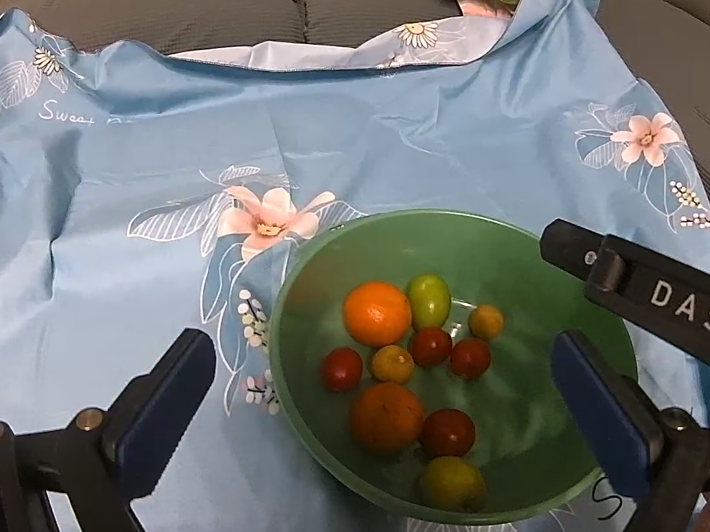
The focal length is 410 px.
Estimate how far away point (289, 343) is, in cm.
20.8
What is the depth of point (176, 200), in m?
0.346
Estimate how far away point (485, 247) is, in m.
0.292
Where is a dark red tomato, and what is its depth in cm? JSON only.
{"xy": [340, 368], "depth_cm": 24.0}
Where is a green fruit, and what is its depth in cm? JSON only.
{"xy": [428, 293], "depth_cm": 28.6}
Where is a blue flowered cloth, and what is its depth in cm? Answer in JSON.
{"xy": [95, 205], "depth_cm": 32.4}
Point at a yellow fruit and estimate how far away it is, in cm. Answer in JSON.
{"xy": [392, 365], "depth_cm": 24.5}
